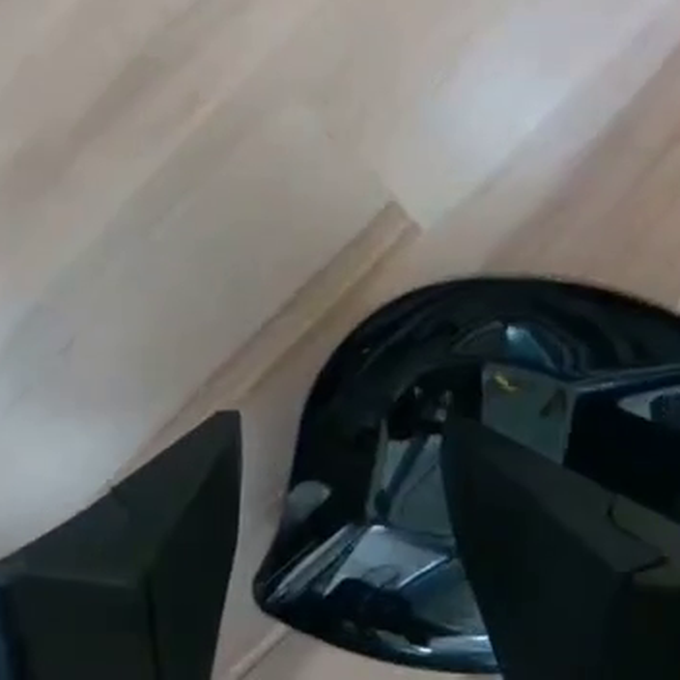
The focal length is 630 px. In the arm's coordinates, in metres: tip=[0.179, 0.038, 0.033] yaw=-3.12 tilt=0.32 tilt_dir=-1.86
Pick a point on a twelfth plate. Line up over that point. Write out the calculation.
Twelfth plate: at (379, 352)
Going straight down, the gripper lands at: (326, 414)
Offset right in the image ≈ 0.012 m
Offset up in the image ≈ 0.015 m
Image right, in the arm's axes = (cos(yaw), sin(yaw)) = (cos(-3.12), sin(-3.12)) = (-1.000, -0.022)
Image up, in the arm's axes = (-sin(yaw), cos(yaw)) = (0.022, -1.000)
Move = offset right * image right + offset up * image up = 0.012 * (-1.000, -0.022) + 0.015 * (0.022, -1.000) = (-0.012, -0.015) m
New position = tip + move = (0.179, 0.038) + (-0.012, -0.015) = (0.167, 0.023) m
Length of the move = sqrt((-0.012)^2 + (-0.015)^2) = 0.019 m
Lined up before moving (within 0.02 m)? 0.019 < 0.02, so yes
